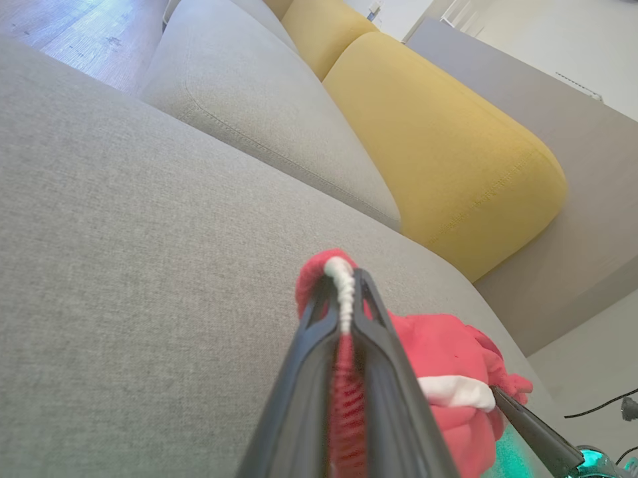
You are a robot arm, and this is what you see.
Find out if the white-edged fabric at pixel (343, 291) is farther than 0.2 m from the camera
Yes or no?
no
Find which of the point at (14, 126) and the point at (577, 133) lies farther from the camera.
The more distant is the point at (577, 133).
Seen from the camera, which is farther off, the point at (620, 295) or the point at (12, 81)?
The point at (620, 295) is farther.
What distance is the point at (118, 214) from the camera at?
Its depth is about 0.188 m.
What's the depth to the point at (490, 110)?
Close to 0.812 m.
